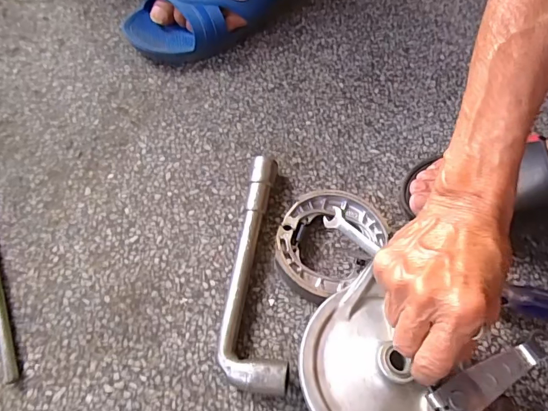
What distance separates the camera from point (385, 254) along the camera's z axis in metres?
0.280

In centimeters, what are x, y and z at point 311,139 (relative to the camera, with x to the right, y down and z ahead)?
(4.1, -7.1, 46.2)

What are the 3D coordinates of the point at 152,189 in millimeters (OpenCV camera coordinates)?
(-120, -16, 424)

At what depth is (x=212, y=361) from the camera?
35.4 centimetres

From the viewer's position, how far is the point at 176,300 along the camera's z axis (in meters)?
0.376

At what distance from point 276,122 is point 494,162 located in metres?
0.251

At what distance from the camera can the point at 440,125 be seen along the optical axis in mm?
482

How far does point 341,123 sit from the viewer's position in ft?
1.558

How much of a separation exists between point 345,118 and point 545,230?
0.236 m

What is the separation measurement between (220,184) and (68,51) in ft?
0.829

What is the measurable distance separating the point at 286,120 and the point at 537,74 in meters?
0.258

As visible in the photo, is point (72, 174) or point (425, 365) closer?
point (425, 365)

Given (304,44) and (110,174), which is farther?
(304,44)

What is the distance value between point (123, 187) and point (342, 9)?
365 mm

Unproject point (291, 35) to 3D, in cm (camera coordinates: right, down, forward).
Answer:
(2.2, -21.2, 53.5)

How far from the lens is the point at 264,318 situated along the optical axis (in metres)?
0.373

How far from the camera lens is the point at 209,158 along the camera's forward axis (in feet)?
1.459

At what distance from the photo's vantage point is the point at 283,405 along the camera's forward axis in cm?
34.2

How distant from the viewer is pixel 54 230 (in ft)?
1.317

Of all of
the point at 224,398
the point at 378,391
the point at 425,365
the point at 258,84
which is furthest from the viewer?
the point at 258,84

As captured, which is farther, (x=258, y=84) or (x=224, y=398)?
(x=258, y=84)

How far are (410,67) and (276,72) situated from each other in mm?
166

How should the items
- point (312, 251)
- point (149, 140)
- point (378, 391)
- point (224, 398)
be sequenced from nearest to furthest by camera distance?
point (378, 391), point (224, 398), point (312, 251), point (149, 140)
